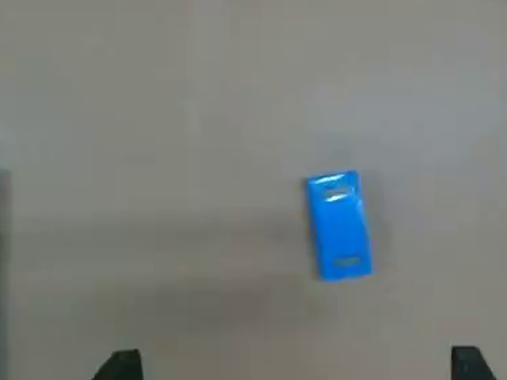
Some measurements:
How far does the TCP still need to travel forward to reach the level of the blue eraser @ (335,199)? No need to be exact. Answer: 0.38 metres.
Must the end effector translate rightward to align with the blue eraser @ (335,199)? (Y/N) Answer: Y
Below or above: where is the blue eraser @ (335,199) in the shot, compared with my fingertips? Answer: Above.
